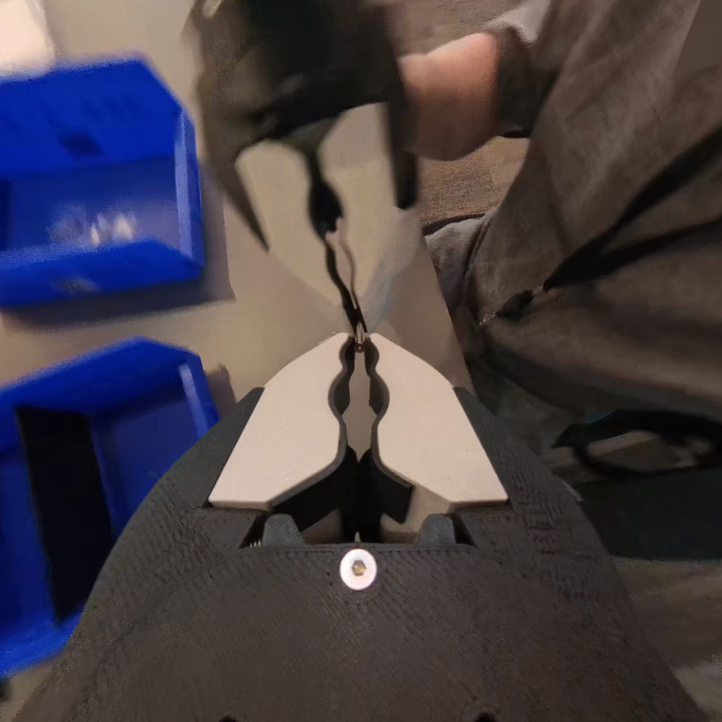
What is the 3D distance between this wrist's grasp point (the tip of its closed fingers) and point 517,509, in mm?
97

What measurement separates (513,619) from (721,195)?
11.10 inches

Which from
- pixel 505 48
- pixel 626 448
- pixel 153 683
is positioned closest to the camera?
pixel 153 683

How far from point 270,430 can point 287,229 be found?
95mm

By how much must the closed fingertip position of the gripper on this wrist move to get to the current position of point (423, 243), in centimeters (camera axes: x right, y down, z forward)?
(8.1, -14.2, 24.6)

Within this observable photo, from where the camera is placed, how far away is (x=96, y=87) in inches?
13.13

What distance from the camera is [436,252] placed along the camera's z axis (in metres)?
0.51

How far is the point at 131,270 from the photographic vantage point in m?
0.34

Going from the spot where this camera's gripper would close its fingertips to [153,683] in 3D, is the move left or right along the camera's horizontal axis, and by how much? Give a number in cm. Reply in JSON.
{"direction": "left", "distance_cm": 2.6}

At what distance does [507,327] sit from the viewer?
362 mm

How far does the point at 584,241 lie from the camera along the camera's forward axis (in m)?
0.27

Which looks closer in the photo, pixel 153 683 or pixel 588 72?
pixel 153 683

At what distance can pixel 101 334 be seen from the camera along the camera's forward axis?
0.38 metres

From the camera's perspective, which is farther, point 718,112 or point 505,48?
point 505,48

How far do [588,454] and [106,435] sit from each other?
81.4 cm

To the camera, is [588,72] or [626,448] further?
[626,448]

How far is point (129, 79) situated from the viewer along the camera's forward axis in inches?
13.06

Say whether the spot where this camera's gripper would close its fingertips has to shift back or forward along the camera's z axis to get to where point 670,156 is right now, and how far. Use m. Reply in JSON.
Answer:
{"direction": "forward", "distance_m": 0.059}

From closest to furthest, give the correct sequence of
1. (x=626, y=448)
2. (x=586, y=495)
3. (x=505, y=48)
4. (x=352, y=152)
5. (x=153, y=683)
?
(x=153, y=683), (x=352, y=152), (x=505, y=48), (x=586, y=495), (x=626, y=448)

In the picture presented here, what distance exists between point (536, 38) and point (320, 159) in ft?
1.01

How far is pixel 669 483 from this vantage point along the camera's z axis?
1.095 ft

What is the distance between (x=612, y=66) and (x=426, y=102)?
0.14 m

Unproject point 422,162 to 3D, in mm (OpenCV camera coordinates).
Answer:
(247, -803, 1226)

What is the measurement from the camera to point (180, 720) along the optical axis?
3.6cm

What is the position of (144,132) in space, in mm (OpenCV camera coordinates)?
(-274, -289, 383)

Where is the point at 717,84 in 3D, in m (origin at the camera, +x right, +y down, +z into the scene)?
(0.209, -0.162, 0.177)

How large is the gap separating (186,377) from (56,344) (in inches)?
8.26
